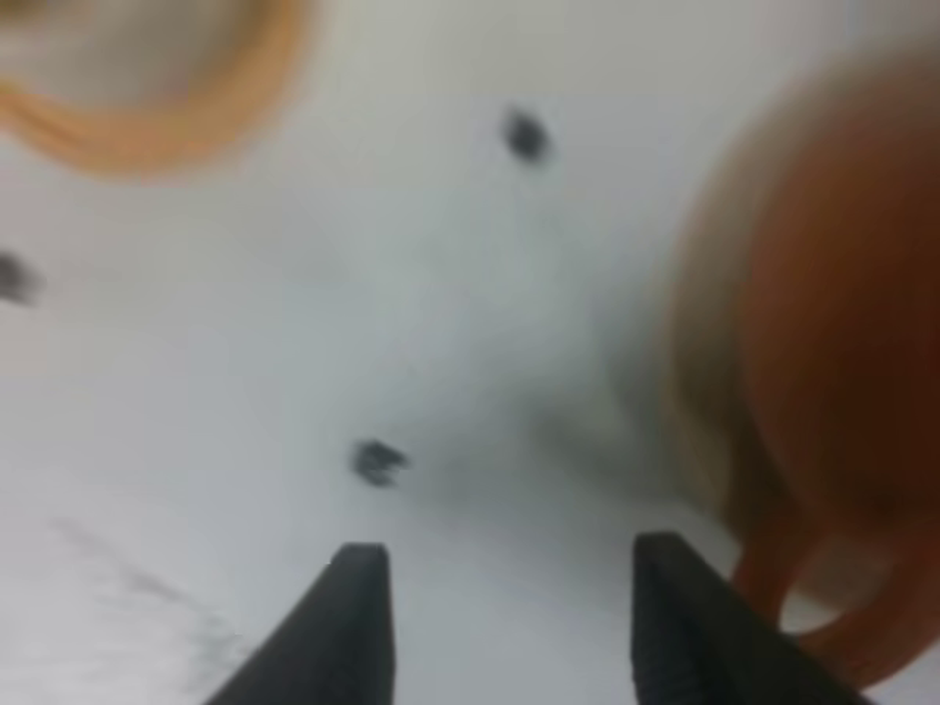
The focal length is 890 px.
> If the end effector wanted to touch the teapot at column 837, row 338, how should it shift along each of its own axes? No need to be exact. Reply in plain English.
Shift 3 inches right, 0 inches up and 2 inches forward.
